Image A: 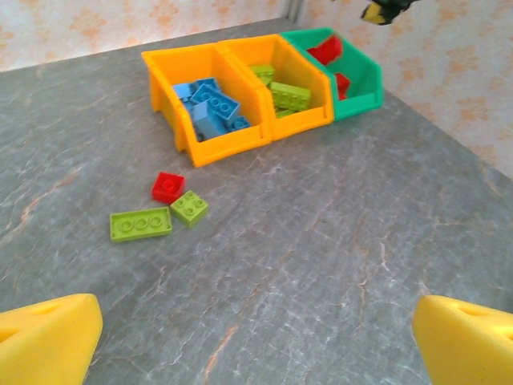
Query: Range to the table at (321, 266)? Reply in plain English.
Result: It's about 0.374 metres away.
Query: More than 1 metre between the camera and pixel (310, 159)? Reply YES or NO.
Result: NO
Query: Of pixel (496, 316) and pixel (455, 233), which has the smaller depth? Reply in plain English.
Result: Pixel (496, 316), it seems.
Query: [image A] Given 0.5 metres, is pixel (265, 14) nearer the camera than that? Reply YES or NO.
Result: NO
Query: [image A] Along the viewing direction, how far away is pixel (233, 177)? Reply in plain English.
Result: Its depth is about 0.433 metres.
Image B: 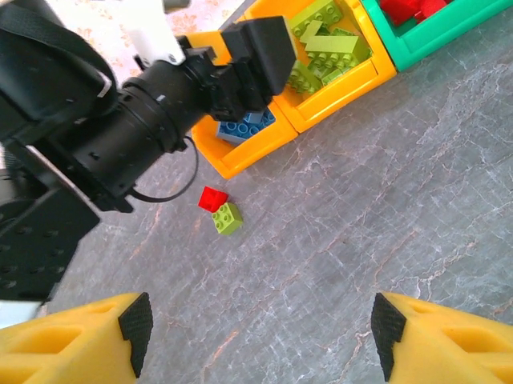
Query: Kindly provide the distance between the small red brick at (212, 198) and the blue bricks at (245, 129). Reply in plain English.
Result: Close to 0.107 metres.
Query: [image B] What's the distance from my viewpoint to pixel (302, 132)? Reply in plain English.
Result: Maybe 0.399 metres.
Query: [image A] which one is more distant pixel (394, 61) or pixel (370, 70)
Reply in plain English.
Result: Pixel (394, 61), it's more distant.
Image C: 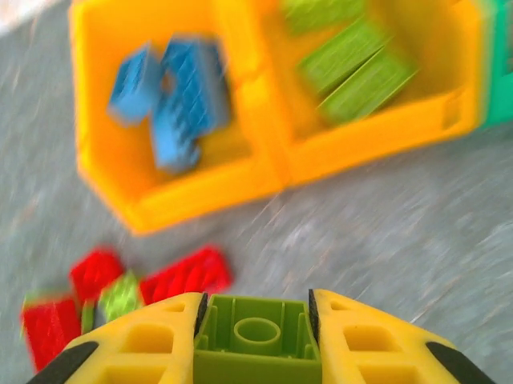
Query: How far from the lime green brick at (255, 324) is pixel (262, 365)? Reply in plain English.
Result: It comes to 0.017 metres.
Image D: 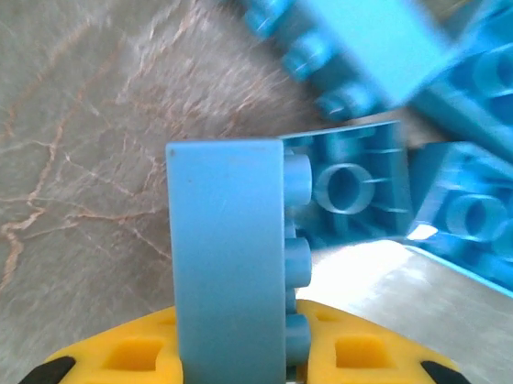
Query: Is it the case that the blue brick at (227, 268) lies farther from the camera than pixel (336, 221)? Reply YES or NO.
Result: NO
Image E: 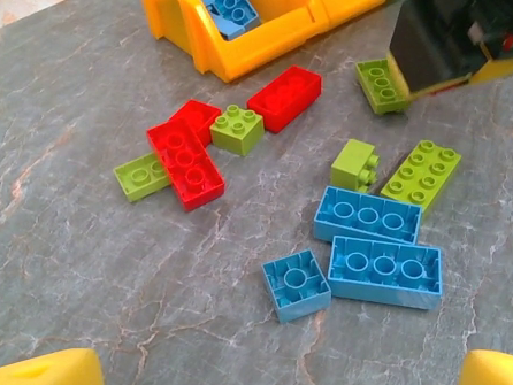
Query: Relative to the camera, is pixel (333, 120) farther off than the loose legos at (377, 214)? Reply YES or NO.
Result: YES
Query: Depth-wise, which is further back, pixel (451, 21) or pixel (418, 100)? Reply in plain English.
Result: My answer is pixel (418, 100).
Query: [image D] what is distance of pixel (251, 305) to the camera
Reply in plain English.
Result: It's 0.064 metres away.
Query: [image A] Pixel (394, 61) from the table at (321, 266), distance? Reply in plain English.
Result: Approximately 0.515 metres.
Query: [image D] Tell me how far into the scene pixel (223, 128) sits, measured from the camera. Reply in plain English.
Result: Somewhere near 0.112 metres.
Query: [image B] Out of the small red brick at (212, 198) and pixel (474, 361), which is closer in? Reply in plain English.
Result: That would be pixel (474, 361).
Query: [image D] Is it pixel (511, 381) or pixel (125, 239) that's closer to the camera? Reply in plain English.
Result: Pixel (125, 239), it seems.
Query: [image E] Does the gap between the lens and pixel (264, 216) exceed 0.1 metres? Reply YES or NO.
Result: YES
